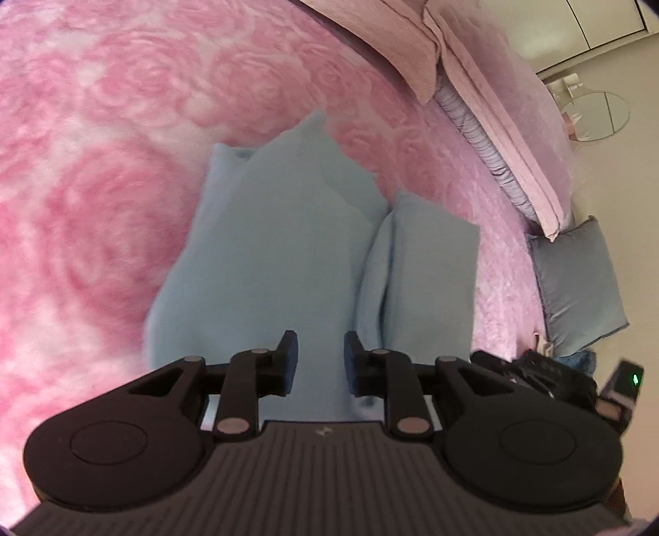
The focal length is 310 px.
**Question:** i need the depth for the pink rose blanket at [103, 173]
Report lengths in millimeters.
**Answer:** 162 millimeters

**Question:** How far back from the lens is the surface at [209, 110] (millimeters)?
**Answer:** 231 millimeters

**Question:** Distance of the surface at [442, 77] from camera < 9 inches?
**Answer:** No

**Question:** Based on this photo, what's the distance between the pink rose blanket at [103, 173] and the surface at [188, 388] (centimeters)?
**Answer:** 17.2 centimeters

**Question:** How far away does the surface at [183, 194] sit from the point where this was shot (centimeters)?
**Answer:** 20.0 centimeters

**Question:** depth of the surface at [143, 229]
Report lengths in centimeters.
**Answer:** 17.5 centimeters

